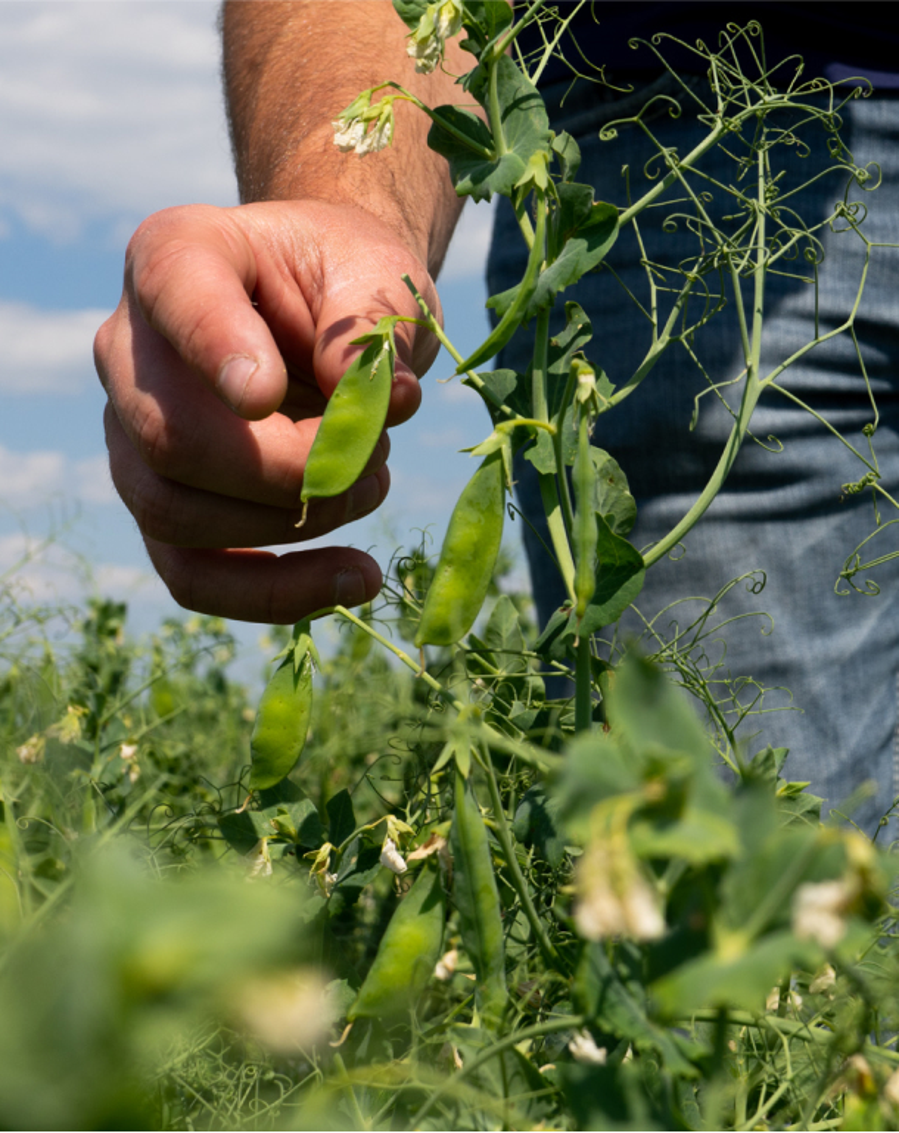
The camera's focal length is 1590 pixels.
From the camera, how far is the green pea pod at (476, 900) in centimeters? Leave out the unit. 44.9
Range to the green stem at (515, 865) in centimeters? Leave out the unit. 45.4
what is distance of the point at (806, 886) to the camera
(Unit: centimeters) Leave out the unit. 31.4
